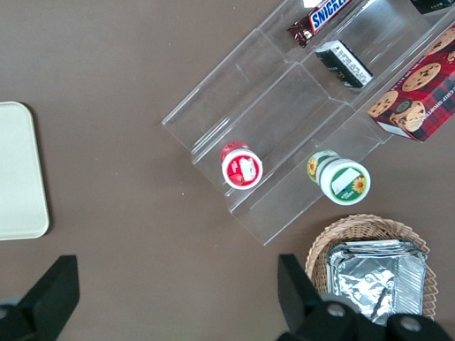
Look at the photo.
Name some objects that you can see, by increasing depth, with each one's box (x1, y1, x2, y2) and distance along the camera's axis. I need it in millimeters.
1. white green round container: [307, 150, 371, 206], 388 mm
2. red white round container: [221, 141, 263, 190], 429 mm
3. round wicker basket: [306, 215, 438, 319], 634 mm

